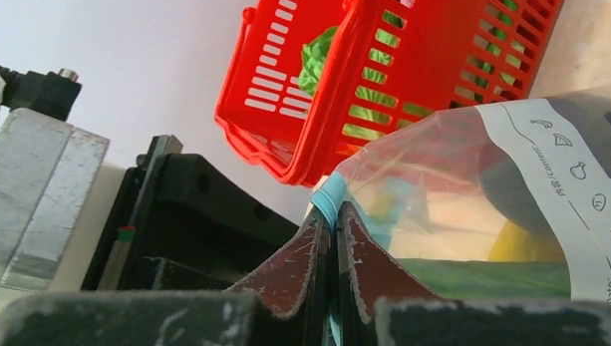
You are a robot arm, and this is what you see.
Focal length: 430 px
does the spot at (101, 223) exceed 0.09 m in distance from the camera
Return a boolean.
true
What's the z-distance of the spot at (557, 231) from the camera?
Its depth is about 15.5 cm.
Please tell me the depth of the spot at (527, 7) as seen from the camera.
Roughly 38.4 cm from the viewpoint.
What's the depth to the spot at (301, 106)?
Close to 61.5 cm.
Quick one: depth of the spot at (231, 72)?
I'd estimate 58.2 cm.
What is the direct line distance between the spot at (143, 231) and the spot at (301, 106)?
Close to 47.6 cm.
